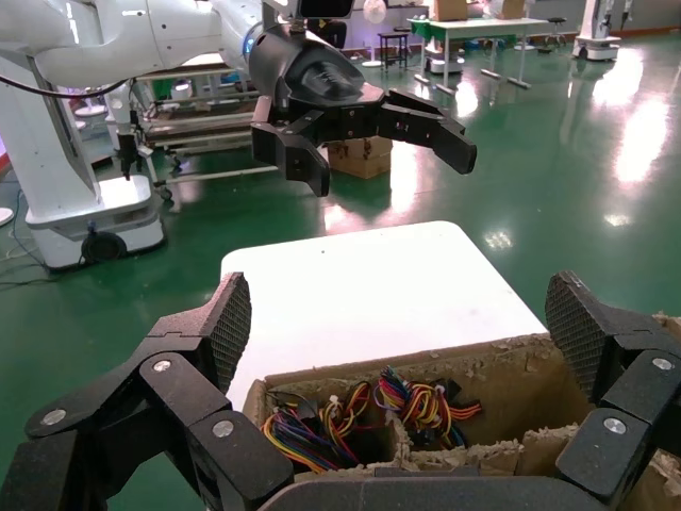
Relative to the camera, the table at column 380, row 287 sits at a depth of 90.8 cm.
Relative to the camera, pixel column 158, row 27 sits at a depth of 45.3 cm.
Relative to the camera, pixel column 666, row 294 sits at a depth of 156.4 cm.
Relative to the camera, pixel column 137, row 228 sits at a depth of 203.2 cm.
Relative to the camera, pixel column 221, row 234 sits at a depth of 214.8 cm.
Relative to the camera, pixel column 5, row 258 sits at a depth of 213.6 cm.
